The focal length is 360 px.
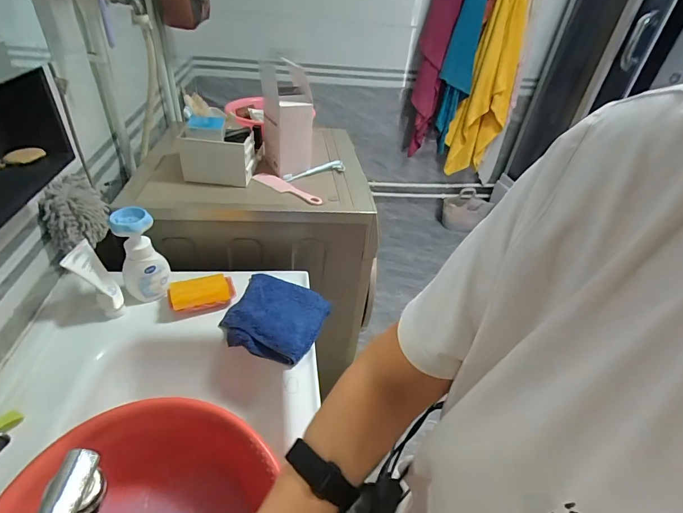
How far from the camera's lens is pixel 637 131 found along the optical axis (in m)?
0.194

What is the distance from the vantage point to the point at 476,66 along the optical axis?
206.8 centimetres

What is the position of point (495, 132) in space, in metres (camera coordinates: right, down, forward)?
(0.916, -0.740, 2.232)

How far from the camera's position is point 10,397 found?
547 millimetres

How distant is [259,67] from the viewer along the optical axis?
5.973ft

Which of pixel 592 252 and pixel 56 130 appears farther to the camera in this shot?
pixel 56 130

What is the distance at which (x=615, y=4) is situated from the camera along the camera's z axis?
206.5 cm

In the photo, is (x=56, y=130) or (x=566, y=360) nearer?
(x=566, y=360)

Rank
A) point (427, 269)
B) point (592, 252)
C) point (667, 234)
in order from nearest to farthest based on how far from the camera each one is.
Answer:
point (667, 234), point (592, 252), point (427, 269)

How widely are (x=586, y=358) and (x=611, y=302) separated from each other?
33 mm

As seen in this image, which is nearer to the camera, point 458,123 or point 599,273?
point 599,273

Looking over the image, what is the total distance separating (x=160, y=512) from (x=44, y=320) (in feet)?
1.301

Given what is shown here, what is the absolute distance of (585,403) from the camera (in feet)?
0.647

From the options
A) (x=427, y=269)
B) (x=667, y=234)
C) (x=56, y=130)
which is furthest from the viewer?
(x=427, y=269)

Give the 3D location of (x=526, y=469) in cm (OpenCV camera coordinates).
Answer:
(11.2, 12.9, 22.3)

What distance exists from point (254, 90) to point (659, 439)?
7.071ft

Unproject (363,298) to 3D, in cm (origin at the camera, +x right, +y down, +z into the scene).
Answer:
(6.6, 13.1, 112.7)

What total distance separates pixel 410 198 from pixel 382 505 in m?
2.510

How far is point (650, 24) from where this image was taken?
5.460 feet

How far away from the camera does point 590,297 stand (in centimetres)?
20.0

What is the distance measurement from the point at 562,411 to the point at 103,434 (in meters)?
0.539

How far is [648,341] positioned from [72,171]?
890 millimetres

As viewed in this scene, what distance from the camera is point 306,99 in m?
0.902
